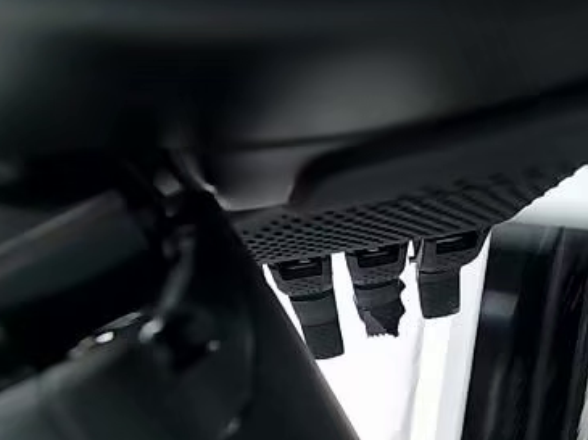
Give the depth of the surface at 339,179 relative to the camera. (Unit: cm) About 7.1 cm from the camera.
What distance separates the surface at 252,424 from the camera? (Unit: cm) Looks like 5.9 cm.
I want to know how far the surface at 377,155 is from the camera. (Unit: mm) I'd say 68 mm.
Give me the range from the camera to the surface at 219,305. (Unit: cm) Approximately 6.1 cm.
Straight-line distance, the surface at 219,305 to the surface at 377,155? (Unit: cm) Around 2.9 cm, point to point.
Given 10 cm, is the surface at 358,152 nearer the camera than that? Yes.
